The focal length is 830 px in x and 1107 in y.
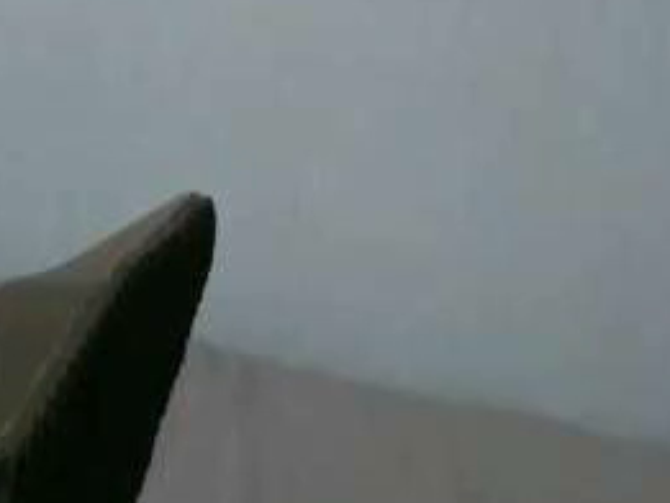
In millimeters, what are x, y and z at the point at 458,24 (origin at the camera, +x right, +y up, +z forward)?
(92, 126, 603)

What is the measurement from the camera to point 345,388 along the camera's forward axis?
0.628m

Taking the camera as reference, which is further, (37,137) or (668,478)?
(37,137)

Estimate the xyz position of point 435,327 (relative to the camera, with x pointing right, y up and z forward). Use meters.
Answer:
(0.083, -0.046, 0.666)

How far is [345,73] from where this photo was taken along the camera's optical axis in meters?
0.644

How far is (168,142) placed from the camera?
71.4cm

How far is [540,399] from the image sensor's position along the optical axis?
2.137 feet

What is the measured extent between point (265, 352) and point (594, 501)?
0.307 metres

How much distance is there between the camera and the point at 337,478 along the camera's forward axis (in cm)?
55.3

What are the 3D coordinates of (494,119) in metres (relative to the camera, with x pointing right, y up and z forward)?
(0.120, 0.074, 0.610)

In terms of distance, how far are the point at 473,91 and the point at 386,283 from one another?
140 mm

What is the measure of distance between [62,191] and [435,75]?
1.131 feet

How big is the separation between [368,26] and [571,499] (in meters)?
0.297

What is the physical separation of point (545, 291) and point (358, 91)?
0.185 meters

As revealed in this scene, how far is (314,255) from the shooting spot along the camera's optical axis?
0.690m

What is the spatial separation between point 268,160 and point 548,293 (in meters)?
0.238

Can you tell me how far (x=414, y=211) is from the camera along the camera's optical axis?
0.650 metres

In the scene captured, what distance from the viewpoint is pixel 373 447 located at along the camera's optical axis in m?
0.573

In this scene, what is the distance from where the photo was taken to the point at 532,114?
0.598 m
